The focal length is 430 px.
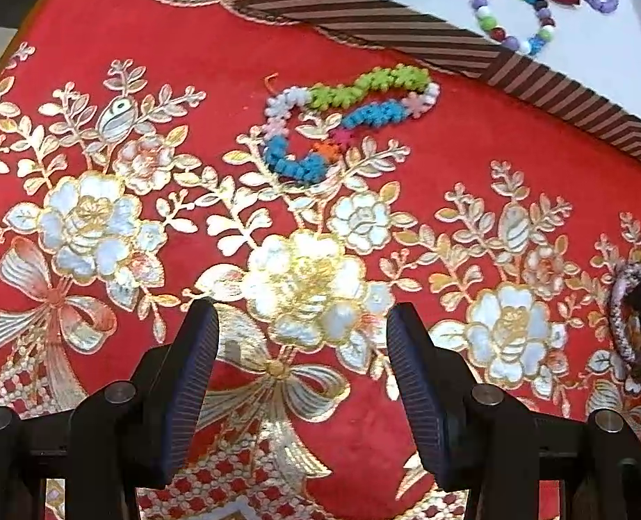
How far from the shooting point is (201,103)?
7.56 inches

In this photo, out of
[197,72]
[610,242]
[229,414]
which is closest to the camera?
[229,414]

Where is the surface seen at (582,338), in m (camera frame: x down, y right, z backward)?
(0.047, 0.144, -0.203)

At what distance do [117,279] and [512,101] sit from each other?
0.756ft

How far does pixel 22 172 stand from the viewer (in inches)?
6.67

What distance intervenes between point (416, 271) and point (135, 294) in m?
0.126

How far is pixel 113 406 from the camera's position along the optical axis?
0.245 ft

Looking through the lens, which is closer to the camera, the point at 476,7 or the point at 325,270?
the point at 325,270

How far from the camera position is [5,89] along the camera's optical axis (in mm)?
164

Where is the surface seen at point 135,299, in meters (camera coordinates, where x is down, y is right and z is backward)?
(0.019, -0.079, -0.173)

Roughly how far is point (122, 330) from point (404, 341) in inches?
4.87

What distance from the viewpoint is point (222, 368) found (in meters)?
0.174

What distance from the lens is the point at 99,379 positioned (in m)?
0.164

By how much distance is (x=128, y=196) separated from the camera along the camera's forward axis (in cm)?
17.9

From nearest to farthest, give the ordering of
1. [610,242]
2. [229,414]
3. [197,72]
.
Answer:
1. [229,414]
2. [197,72]
3. [610,242]

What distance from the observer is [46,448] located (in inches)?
2.63

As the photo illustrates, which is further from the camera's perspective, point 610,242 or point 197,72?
point 610,242

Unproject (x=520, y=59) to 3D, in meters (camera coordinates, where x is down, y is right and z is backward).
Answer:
(-0.100, 0.104, -0.185)

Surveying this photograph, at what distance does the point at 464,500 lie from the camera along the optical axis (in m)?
0.178

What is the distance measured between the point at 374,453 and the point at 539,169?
172 millimetres

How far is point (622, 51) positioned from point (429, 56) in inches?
7.83

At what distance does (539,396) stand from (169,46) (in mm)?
266

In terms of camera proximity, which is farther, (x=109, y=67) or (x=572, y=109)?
(x=572, y=109)
